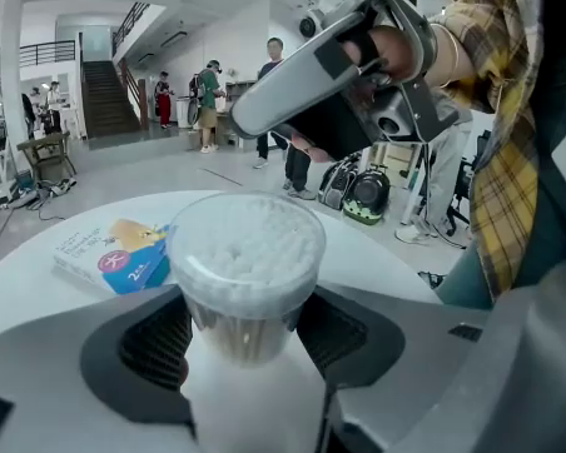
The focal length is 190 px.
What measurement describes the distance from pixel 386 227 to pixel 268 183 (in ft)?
4.11

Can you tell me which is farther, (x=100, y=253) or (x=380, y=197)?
(x=380, y=197)

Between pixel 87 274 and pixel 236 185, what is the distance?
189.7 cm

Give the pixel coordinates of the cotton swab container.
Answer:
(246, 260)

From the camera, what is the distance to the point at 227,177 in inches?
82.52

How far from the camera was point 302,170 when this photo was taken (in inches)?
68.27

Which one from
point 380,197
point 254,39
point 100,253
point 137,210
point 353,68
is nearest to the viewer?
point 353,68

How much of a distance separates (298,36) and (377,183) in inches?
141.92

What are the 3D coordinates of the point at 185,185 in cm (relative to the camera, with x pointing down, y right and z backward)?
(-41.2, -101.4, -178.3)

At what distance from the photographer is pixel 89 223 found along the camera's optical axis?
0.556ft

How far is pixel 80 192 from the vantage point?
1.30 m

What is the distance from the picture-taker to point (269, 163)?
274.5 cm

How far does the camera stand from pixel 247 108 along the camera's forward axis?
3.48 inches

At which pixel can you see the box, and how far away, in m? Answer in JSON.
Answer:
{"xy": [120, 253], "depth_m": 0.144}

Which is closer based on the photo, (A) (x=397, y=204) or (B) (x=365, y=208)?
(B) (x=365, y=208)

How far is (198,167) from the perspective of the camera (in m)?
2.28

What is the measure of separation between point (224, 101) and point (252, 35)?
1352mm

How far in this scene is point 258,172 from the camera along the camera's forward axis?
236.9 centimetres

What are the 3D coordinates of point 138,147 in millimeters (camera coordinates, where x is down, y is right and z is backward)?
(-1207, -2254, -2247)
